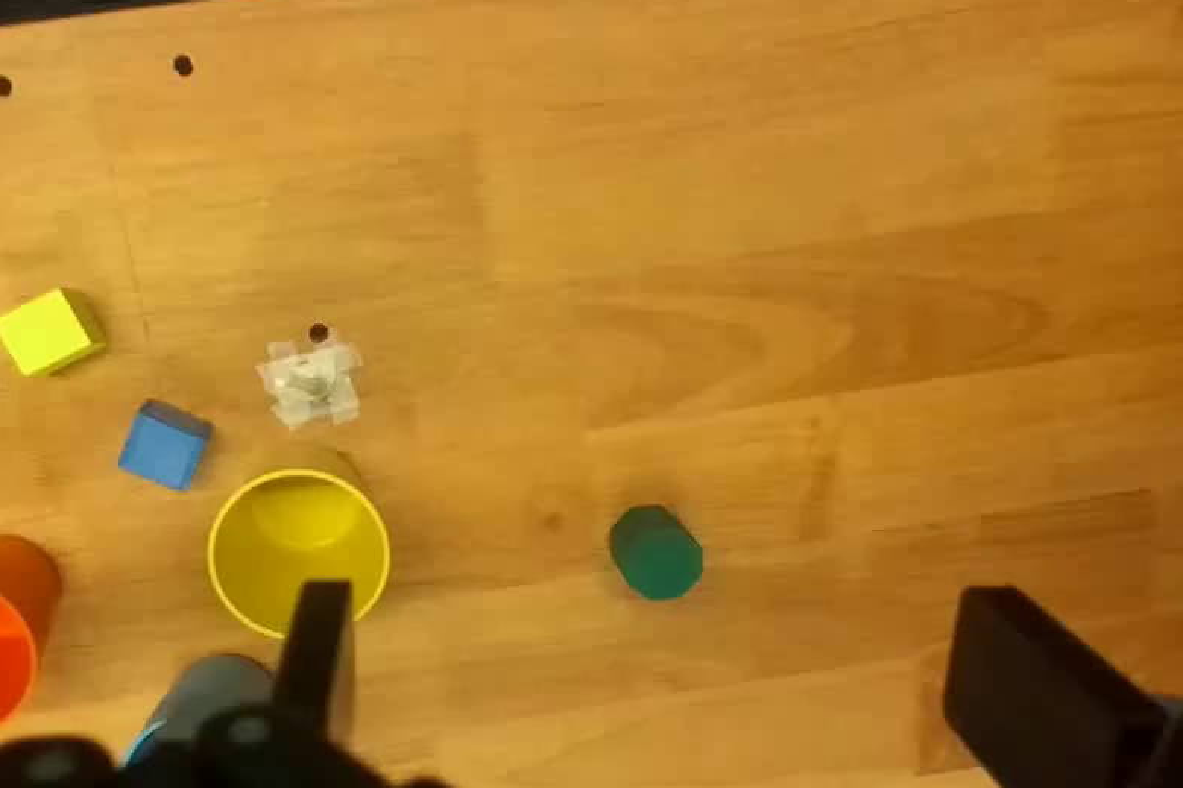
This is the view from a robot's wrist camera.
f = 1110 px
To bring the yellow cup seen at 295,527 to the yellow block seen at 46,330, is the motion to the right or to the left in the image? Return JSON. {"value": "left"}
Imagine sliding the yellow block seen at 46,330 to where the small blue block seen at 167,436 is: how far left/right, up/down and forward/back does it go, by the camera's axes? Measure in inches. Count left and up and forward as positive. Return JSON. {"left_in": -2.0, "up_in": -1.8, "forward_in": 0.7}
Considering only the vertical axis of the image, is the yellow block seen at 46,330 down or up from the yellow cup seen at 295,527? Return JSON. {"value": "up"}
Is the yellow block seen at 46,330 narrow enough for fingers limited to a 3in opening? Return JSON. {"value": true}
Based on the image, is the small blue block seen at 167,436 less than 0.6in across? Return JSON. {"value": false}
